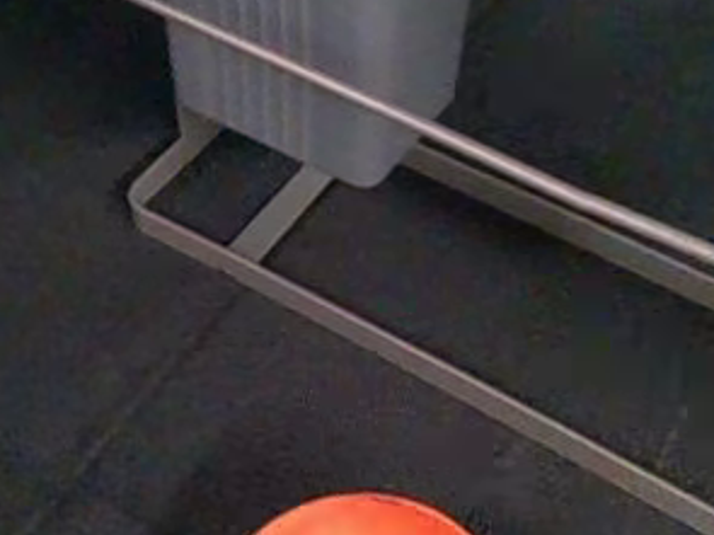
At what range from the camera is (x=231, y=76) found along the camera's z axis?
21.9 centimetres

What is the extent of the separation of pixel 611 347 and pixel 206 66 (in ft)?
0.404

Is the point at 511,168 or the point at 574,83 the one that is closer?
the point at 511,168

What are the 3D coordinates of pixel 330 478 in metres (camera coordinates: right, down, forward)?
(-0.006, 0.050, 0.223)

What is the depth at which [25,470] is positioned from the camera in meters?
0.223

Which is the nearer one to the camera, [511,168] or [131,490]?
[511,168]

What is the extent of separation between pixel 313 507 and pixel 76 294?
0.337ft

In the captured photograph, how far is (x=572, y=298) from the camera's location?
25.6 cm

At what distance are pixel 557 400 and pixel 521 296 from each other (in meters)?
0.032

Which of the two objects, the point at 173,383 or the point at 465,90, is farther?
the point at 465,90

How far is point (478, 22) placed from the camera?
331 millimetres

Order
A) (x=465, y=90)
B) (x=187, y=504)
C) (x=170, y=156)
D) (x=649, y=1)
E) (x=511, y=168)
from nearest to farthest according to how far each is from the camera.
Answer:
(x=511, y=168)
(x=187, y=504)
(x=170, y=156)
(x=465, y=90)
(x=649, y=1)

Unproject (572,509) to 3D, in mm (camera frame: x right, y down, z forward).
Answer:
(49, 56, 219)

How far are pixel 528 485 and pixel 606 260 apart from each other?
0.073 metres

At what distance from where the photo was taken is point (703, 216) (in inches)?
10.94

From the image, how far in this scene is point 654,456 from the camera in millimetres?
230

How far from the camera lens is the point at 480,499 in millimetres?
221

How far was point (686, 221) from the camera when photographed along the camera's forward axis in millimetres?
277

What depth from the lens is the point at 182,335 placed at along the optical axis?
24.6 cm

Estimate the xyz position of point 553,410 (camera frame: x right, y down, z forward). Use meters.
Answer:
(0.048, 0.035, 0.237)

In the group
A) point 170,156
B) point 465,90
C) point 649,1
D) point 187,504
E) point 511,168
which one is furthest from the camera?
point 649,1

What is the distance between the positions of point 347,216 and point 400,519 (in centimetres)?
10.8

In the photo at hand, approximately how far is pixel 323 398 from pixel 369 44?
0.090 metres
